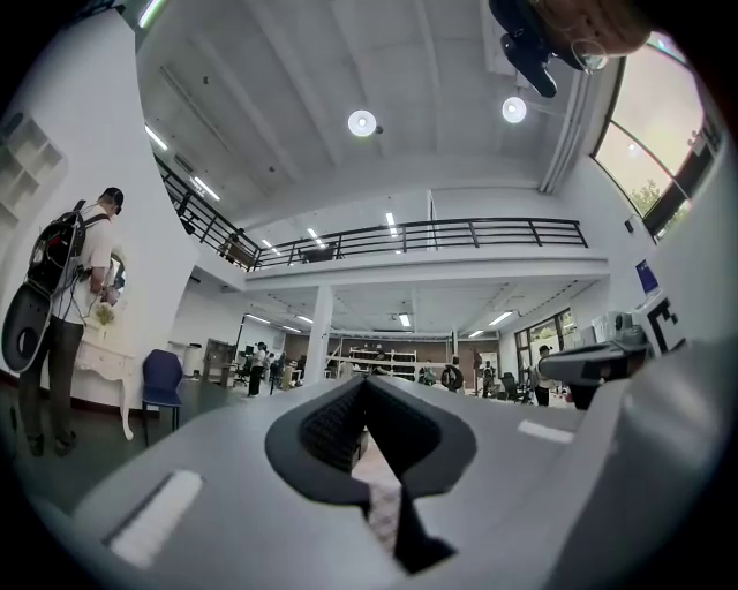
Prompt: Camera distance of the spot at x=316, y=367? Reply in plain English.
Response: Measured from the camera, the spot at x=316, y=367 is 253 centimeters away.

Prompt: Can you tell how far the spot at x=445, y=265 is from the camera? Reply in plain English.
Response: Measured from the camera, the spot at x=445, y=265 is 261 centimeters away.

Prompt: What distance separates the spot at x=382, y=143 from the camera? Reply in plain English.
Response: The estimated depth of the spot at x=382, y=143 from the camera is 403 centimeters.

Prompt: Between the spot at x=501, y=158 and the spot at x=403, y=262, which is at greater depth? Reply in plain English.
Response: Measured from the camera, the farther of the spot at x=501, y=158 and the spot at x=403, y=262 is the spot at x=501, y=158.

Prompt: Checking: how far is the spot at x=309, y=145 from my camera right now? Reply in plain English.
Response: Seen from the camera, the spot at x=309, y=145 lies at a depth of 419 centimeters.

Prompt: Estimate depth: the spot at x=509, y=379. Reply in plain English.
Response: The spot at x=509, y=379 lies at roughly 430 centimeters from the camera.

